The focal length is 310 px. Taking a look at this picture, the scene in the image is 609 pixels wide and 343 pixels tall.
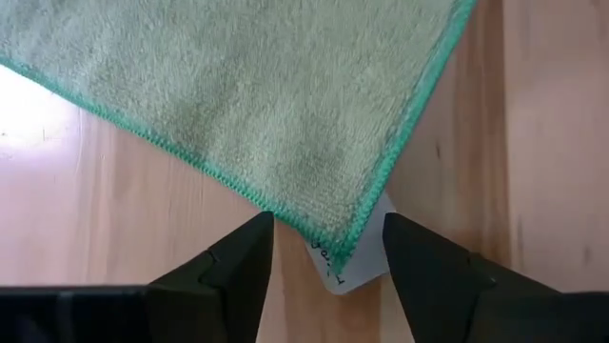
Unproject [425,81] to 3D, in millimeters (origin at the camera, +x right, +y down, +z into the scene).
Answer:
(45, -36, 117)

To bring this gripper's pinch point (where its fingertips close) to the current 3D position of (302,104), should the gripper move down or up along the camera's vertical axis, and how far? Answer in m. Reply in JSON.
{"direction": "up", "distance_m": 0.047}

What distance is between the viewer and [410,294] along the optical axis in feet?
0.27

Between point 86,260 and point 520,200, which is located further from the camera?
point 86,260

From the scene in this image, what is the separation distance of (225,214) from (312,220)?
0.04 m

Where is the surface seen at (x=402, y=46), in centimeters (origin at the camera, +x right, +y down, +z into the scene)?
(3.8, -5.1, 12.1)

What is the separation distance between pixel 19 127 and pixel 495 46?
0.21 m

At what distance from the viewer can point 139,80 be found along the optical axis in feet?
0.45

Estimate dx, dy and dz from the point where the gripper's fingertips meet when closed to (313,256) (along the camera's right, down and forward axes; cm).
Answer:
(-0.8, 1.2, 0.7)

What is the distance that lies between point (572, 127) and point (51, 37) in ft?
0.74

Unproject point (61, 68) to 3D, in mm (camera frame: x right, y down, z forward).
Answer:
(-115, -50, 143)

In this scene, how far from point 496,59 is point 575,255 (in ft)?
0.25

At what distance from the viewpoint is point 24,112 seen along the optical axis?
0.476 ft

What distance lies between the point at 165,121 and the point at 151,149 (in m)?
0.01

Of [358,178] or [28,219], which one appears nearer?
[358,178]

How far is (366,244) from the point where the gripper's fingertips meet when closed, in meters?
0.01

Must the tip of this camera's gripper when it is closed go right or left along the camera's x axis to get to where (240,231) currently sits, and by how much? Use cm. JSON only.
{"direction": "left", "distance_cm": 2.9}

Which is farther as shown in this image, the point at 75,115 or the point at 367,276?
the point at 75,115

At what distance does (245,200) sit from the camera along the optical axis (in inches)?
4.89

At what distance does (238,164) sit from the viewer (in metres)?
0.13

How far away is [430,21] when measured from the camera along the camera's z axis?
120 mm

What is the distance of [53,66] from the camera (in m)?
0.14

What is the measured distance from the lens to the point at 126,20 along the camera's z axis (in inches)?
5.59

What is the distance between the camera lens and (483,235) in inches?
4.31
